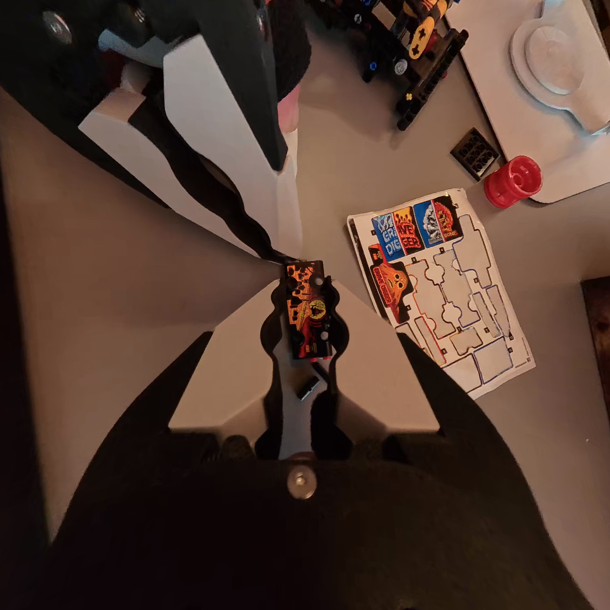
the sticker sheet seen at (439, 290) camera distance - 18.2 cm
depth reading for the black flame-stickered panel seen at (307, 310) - 14.7 cm
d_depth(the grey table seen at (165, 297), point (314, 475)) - 9.3 cm
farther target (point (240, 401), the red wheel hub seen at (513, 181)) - The red wheel hub seen at (513, 181)
